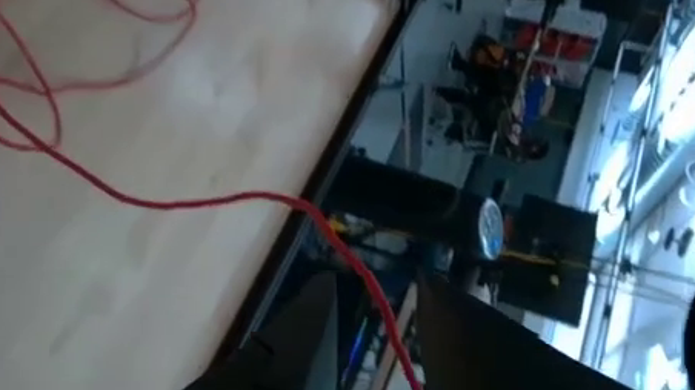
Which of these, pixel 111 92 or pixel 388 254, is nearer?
pixel 111 92

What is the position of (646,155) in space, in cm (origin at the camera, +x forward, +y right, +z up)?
(426.2, 249.9, 32.6)

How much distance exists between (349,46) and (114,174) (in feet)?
1.15

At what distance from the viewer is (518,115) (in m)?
4.34

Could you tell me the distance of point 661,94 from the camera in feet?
13.79

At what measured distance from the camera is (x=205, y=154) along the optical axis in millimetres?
365

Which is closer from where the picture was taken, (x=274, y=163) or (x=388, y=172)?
(x=274, y=163)

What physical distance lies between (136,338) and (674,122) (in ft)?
15.76

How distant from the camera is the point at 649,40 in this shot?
13.876 feet

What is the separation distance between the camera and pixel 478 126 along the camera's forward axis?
4.44m

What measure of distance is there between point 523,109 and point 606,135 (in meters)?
0.74

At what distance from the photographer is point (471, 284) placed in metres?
2.59

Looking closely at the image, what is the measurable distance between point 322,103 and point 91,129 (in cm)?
31.0

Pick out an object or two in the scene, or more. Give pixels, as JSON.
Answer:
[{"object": "thin red cord", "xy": [355, 258]}]

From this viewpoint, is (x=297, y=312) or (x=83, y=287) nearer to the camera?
(x=297, y=312)

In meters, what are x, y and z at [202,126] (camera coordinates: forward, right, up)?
(0.351, -0.103, 0.048)

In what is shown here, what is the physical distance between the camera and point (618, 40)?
14.190 ft

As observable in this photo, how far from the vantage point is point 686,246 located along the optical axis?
13.583 ft
